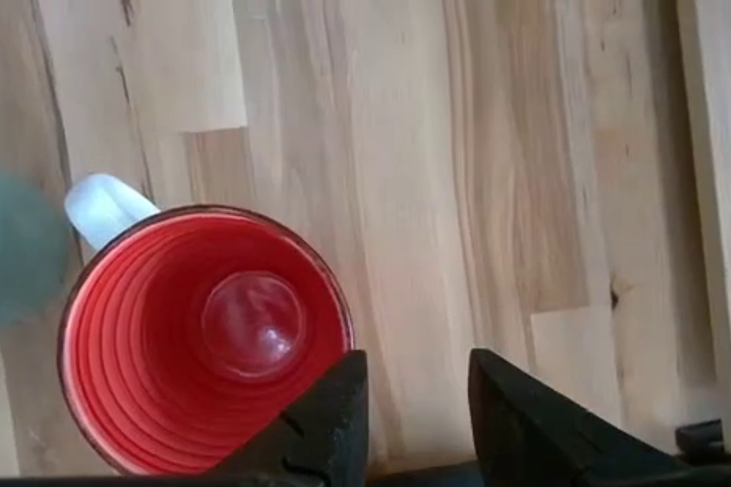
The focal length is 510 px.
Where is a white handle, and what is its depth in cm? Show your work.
Position in the image: (104, 205)
Edge pixels: (74, 224), (131, 188)
Apparent span = √((131 - 74)² + (224 - 188)²) = 67 px
True span ≈ 2.3 cm
Distance from the camera = focal length · true span / apparent span = 510 · 2.3 / 67 = 17.5 cm
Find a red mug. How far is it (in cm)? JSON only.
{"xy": [205, 323], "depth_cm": 23.2}
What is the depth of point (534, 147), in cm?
26.6
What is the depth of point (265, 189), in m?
0.254
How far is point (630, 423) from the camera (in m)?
0.273
